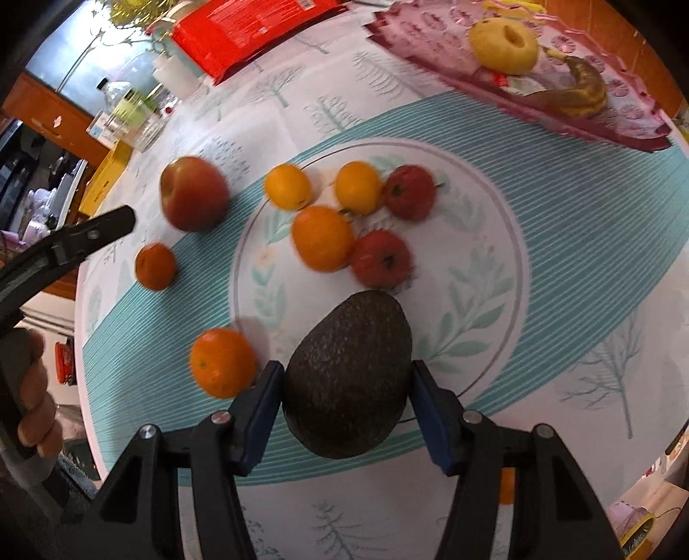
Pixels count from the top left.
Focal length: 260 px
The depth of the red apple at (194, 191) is 16.3 centimetres.
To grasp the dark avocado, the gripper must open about 5.4 centimetres.
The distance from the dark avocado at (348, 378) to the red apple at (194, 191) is 17.1 centimetres.
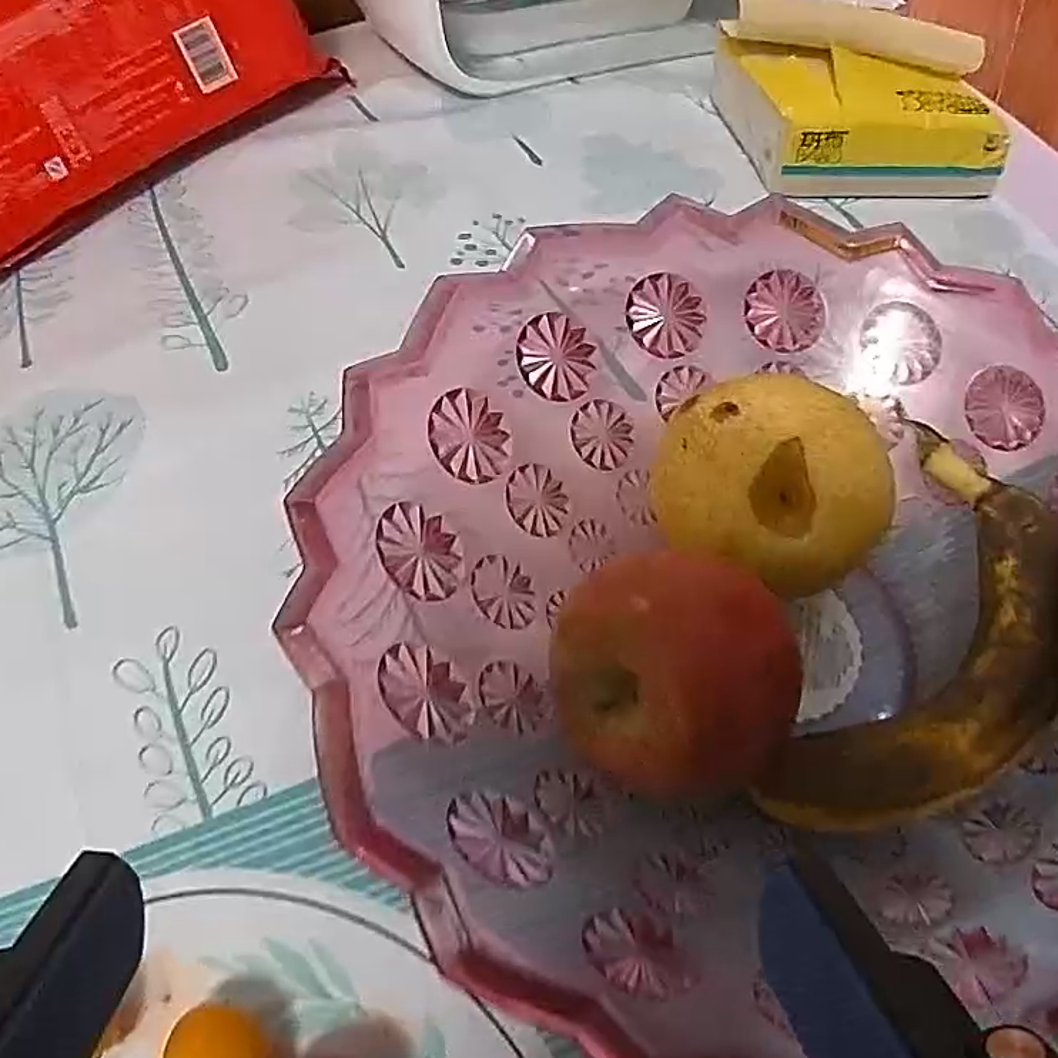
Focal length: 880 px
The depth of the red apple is 19.4 centimetres.
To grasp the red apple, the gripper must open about 6.2 centimetres.
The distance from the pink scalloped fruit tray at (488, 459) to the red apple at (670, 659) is 9.6 centimetres.
